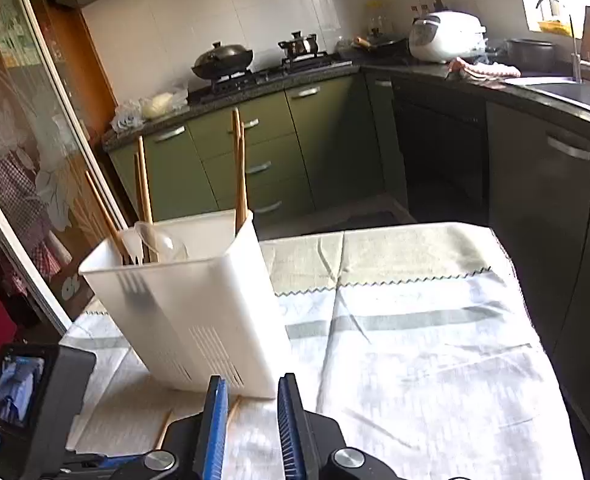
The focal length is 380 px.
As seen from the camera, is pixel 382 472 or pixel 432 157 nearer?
pixel 382 472

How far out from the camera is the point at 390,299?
1.276ft

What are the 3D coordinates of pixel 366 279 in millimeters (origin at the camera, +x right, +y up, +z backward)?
(83, -44, -426)

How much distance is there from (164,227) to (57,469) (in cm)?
20.5

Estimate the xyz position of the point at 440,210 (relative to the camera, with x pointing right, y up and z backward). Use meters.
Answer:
(0.581, 0.131, -1.419)

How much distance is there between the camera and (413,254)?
1.469ft

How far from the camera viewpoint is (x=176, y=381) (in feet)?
1.076

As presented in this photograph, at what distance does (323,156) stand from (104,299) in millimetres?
1664

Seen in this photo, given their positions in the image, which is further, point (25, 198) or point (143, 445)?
point (25, 198)

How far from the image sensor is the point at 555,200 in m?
0.751

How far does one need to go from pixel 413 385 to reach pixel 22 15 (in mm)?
1740

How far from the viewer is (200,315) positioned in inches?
10.22

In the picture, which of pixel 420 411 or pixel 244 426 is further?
pixel 244 426

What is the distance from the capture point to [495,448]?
0.726ft

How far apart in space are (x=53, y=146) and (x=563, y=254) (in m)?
1.616

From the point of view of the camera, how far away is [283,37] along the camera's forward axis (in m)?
2.011

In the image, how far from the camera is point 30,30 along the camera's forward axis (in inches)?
42.22

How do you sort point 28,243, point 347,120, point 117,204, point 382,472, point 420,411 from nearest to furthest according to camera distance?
point 382,472 < point 420,411 < point 28,243 < point 117,204 < point 347,120

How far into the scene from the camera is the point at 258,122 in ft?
5.564

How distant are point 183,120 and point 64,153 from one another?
578mm

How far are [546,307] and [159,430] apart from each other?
1.023m

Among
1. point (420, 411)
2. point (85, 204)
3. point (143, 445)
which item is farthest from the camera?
point (85, 204)

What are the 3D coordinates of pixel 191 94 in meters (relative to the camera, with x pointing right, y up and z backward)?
(-0.543, 0.823, -1.915)
